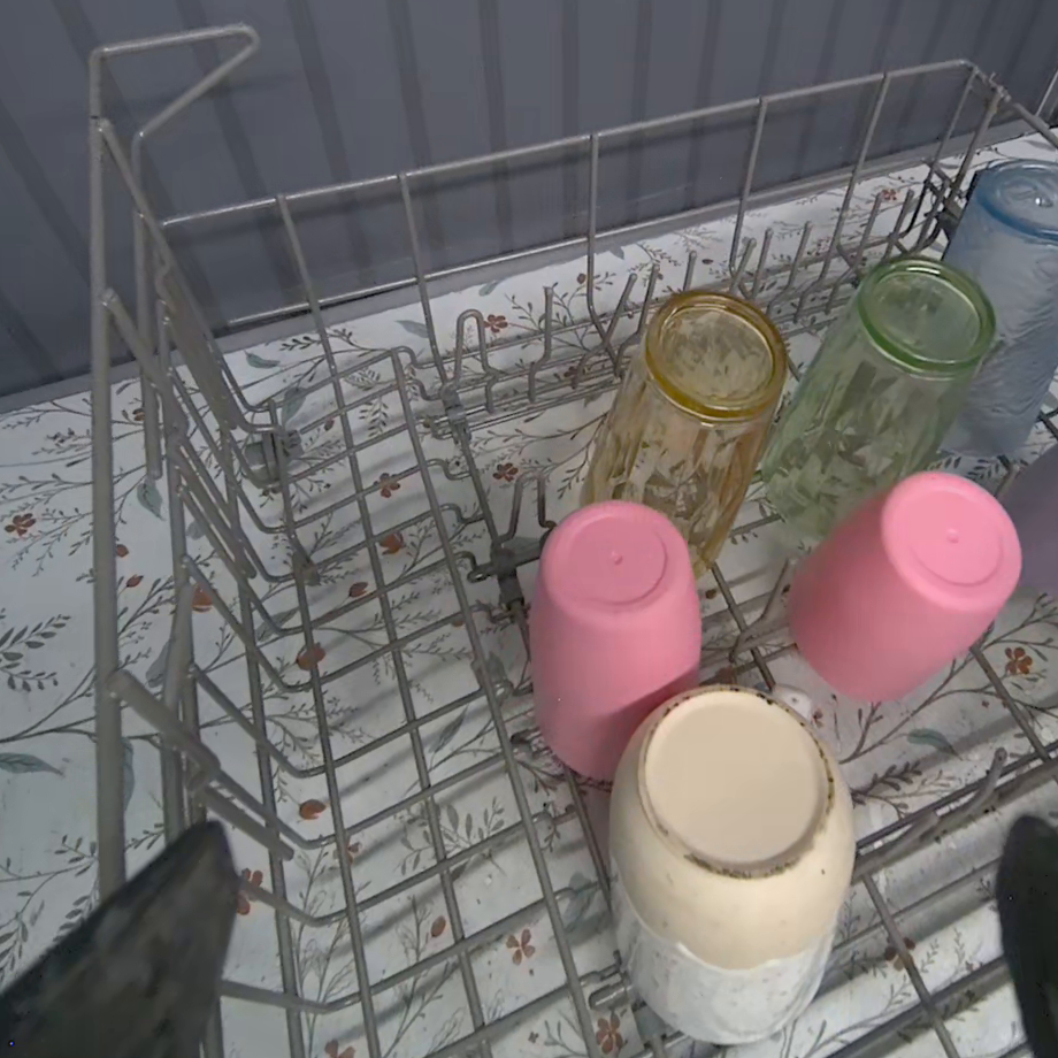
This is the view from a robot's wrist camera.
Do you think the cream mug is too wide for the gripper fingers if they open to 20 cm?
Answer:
no
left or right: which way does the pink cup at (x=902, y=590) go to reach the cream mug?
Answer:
left
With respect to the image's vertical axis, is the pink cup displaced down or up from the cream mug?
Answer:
up
